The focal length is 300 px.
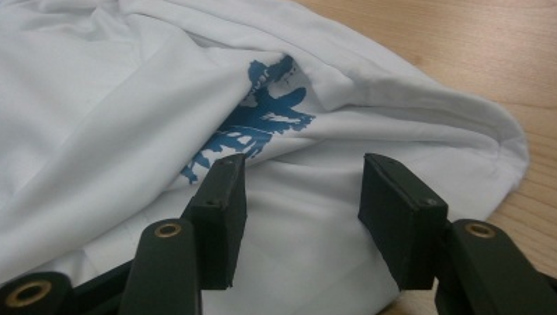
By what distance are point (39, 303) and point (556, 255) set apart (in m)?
0.137

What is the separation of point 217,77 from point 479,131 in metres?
0.100

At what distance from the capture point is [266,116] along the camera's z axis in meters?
0.123

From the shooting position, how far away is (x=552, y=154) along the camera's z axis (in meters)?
0.112

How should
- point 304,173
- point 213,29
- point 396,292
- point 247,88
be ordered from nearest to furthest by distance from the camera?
point 396,292, point 304,173, point 247,88, point 213,29

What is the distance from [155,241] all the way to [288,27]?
0.449 ft

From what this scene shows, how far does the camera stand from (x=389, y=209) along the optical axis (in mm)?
77

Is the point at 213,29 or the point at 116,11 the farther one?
the point at 116,11

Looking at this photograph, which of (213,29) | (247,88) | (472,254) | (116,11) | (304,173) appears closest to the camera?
(472,254)

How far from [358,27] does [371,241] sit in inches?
4.59

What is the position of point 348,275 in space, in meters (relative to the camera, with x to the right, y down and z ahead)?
(0.020, 0.034, 0.087)

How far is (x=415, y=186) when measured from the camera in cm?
7.5

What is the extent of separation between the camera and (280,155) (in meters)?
0.113

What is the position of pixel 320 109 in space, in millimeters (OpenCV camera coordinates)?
(17, -20, 124)

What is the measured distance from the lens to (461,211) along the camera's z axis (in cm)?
8.9

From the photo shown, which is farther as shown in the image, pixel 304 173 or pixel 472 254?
pixel 304 173

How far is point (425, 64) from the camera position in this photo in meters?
0.140

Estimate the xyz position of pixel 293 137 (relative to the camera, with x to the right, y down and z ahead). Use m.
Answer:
(0.005, -0.007, 0.110)

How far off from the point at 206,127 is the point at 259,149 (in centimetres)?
2.7

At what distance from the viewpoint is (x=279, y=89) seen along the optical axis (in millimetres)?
134

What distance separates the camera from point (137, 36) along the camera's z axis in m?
0.178

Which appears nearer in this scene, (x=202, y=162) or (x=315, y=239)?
(x=315, y=239)

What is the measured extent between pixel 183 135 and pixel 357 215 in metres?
0.071
